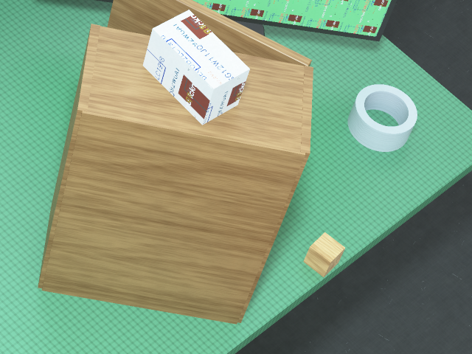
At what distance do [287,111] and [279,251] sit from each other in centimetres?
42.4

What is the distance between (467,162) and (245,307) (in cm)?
54.0

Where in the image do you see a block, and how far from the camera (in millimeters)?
(324,254), 2490 millimeters

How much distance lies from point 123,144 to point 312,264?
0.51m

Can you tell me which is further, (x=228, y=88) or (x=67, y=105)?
(x=67, y=105)

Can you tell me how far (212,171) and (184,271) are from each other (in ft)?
0.76

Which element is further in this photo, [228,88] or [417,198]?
[417,198]

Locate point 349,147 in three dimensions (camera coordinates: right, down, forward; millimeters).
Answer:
(187, -49, 2690)

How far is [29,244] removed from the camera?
243.2 centimetres

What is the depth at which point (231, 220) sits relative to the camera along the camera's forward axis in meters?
2.23

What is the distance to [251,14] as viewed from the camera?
8.783 feet

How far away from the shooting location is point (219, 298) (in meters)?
2.38

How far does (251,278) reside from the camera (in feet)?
7.65

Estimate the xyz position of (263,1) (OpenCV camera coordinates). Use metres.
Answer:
(0.045, -0.284, 2.655)

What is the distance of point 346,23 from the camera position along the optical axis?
269.6 centimetres

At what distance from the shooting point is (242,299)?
2.37 meters

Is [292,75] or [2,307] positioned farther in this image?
[2,307]

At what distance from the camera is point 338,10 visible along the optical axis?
8.769 ft
